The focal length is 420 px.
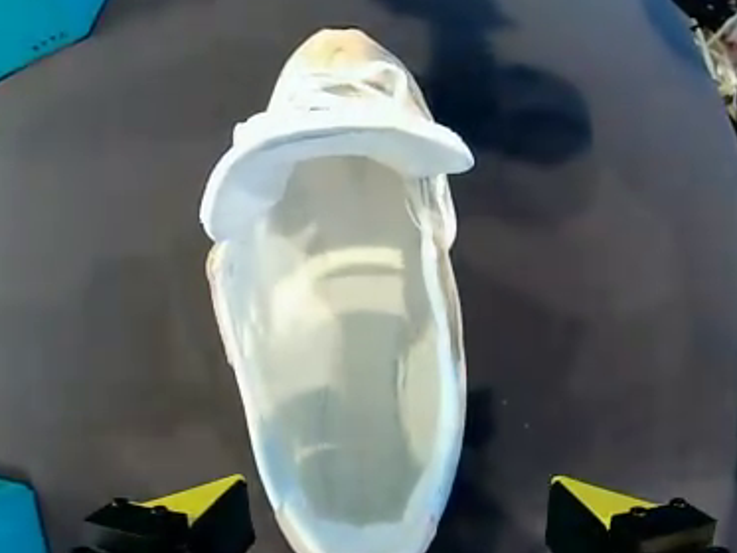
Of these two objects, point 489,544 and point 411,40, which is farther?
point 411,40

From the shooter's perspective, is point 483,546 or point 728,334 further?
point 728,334

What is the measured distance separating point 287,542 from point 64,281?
0.777 ft

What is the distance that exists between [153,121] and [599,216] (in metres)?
0.33

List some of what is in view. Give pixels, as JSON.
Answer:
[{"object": "shoe", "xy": [342, 338]}]

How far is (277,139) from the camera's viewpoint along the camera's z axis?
0.09 meters

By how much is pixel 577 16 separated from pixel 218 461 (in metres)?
0.46

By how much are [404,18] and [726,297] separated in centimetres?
34.5

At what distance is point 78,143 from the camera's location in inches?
10.60

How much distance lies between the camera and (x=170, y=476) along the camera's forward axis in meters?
0.22

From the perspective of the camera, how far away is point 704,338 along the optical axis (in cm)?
24.0

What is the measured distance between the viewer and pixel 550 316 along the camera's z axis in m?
0.24

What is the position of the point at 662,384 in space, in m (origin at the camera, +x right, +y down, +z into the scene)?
(0.206, 0.071, 0.233)

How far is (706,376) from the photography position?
234mm

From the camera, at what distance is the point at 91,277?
24.6cm

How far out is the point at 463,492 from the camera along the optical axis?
0.22 meters

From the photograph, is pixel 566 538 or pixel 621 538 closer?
pixel 621 538

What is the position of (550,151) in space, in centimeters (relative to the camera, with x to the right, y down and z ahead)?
(12.6, -9.2, 26.7)
